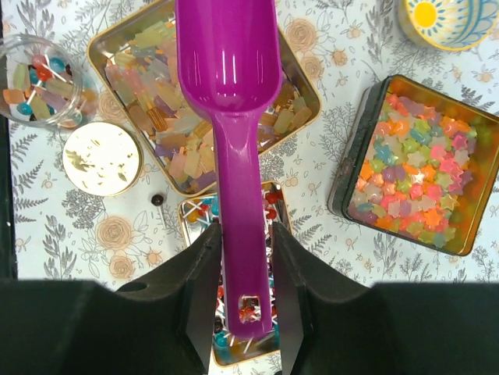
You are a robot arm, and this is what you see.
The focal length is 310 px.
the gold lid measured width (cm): 8.4
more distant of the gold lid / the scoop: gold lid
